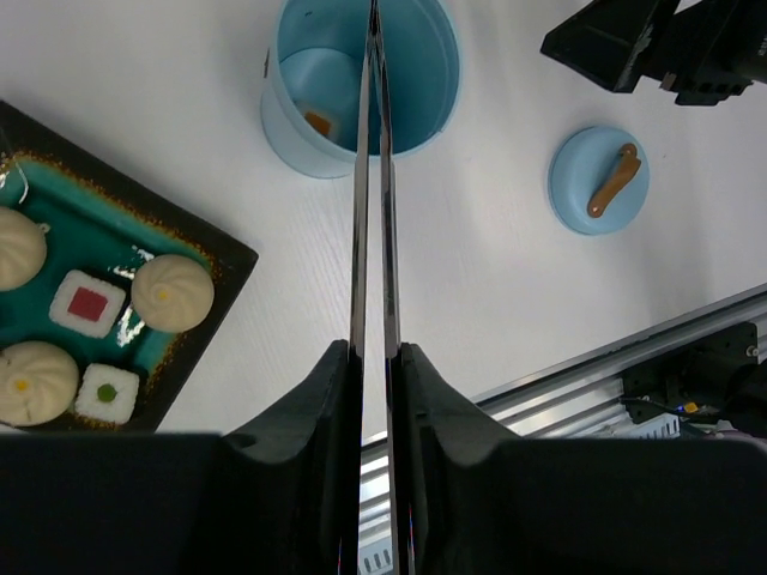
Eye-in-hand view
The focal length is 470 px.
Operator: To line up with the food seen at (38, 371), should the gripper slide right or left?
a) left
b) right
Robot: a
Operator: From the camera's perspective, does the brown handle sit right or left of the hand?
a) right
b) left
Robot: a
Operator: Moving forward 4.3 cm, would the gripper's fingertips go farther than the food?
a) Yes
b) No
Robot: b
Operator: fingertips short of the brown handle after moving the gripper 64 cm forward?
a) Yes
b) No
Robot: b
